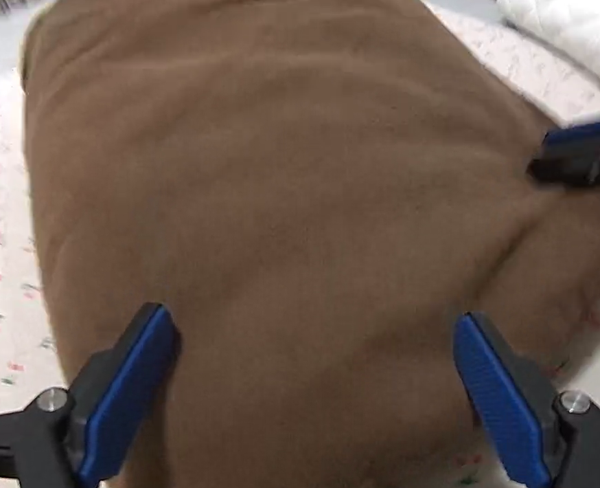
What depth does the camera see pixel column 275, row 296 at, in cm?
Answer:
11.6 cm from the camera.
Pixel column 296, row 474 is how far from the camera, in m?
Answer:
Maybe 0.094 m.
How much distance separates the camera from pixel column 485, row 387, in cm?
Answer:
9.0 cm or so.
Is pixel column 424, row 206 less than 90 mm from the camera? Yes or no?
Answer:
no
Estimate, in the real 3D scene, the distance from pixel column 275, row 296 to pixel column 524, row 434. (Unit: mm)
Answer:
Around 73 mm, point to point.
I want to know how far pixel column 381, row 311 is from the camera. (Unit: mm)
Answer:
118 mm.
